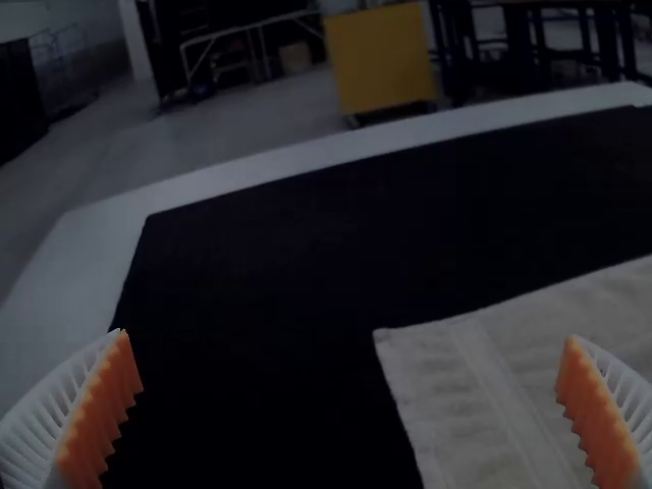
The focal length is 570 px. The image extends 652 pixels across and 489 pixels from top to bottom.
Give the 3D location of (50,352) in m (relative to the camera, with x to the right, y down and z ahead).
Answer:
(-0.343, 0.112, 0.545)

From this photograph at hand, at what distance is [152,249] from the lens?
0.744m

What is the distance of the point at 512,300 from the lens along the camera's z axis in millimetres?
478

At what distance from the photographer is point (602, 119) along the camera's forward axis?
0.904m

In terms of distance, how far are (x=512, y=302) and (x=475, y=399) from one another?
0.127m

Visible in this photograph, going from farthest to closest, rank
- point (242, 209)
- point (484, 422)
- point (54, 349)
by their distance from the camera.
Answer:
point (242, 209)
point (54, 349)
point (484, 422)

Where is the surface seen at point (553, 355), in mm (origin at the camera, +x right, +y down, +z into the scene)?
(155, 77, 402)

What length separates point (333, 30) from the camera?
3.693 metres

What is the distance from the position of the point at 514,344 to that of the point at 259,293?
27.3cm

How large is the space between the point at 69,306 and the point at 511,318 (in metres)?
0.535

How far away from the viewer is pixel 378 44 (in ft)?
12.385

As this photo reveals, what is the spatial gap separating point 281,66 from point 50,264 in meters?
5.786

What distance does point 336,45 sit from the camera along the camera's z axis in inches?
147.55

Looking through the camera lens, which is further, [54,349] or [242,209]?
[242,209]

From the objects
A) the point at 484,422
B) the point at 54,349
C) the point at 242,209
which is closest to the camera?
the point at 484,422

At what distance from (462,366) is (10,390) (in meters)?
0.464

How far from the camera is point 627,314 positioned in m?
0.421

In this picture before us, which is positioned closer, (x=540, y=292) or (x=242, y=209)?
(x=540, y=292)

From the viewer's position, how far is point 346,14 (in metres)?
3.650

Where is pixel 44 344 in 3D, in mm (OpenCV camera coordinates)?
(-364, 107, 564)

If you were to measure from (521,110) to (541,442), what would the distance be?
870 millimetres

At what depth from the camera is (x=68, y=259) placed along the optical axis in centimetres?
79.5

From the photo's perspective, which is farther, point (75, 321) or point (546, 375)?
point (75, 321)
